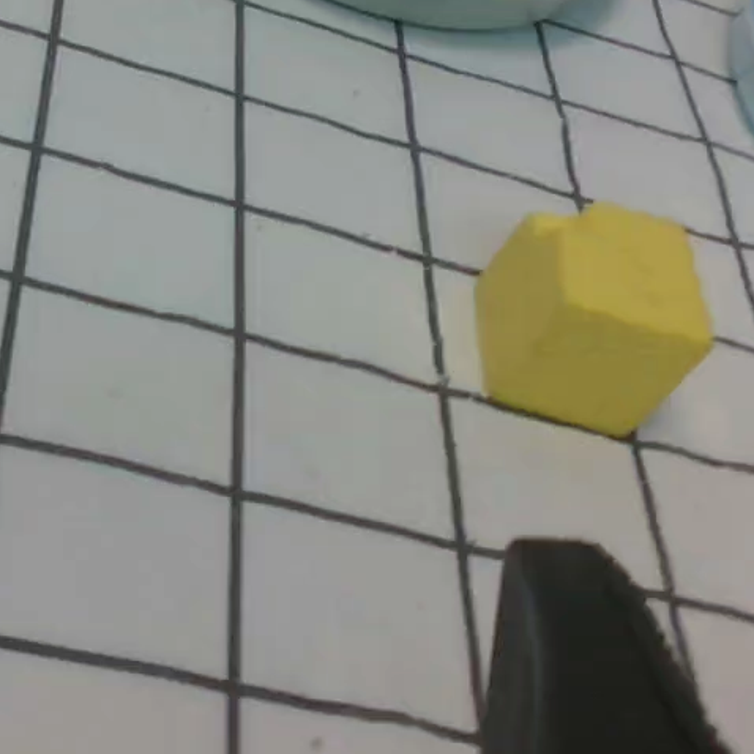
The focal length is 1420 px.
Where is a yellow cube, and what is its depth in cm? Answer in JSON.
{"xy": [590, 317], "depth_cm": 29.0}
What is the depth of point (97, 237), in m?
0.315
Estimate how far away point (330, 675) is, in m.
0.266
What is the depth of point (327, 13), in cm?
42.3
